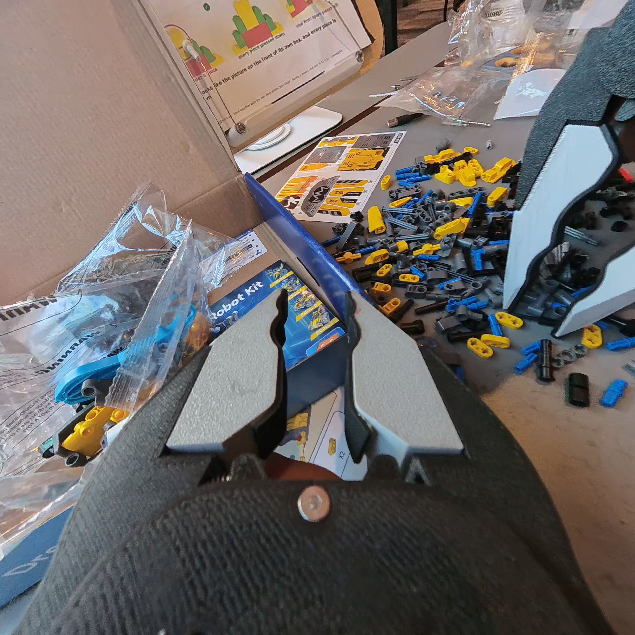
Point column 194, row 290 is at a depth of 0.215m.
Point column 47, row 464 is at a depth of 0.166m.
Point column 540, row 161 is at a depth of 0.139m.
